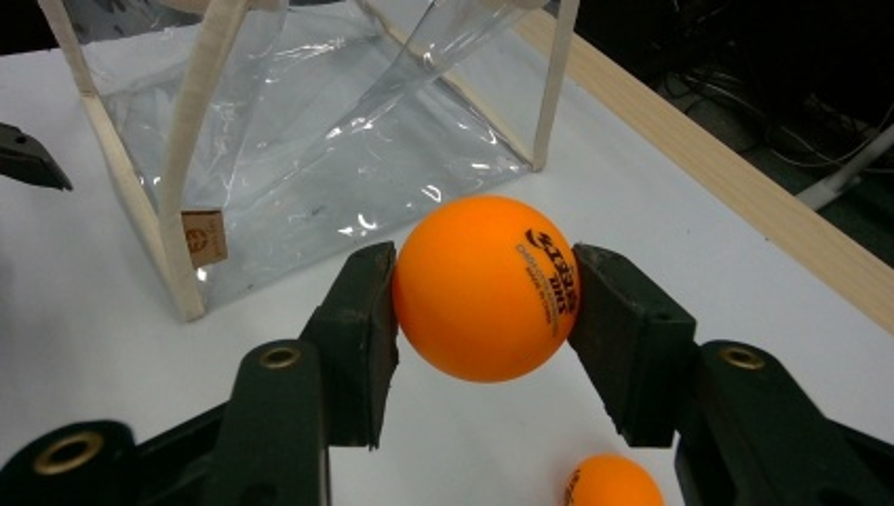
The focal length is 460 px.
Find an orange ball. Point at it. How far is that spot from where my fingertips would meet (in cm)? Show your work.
Where the fingertips would meet: pixel (482, 279), depth: about 11.2 cm
Orange ball: pixel (486, 285), depth: about 6.9 cm
Ahead = object depth - fingertip depth = 6.9 - 11.2 = -4.3 cm
Right of the fingertips: about -0.3 cm
Down from the fingertips: about -0.2 cm
Straight-line distance = sqrt(ahead^2 + right^2 + down^2) = sqrt((-4.3)^2 + (-0.3)^2 + (-0.2)^2) = 4.3 cm
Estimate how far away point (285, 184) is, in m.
0.296
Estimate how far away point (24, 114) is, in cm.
30.2
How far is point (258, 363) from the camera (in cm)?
6.4
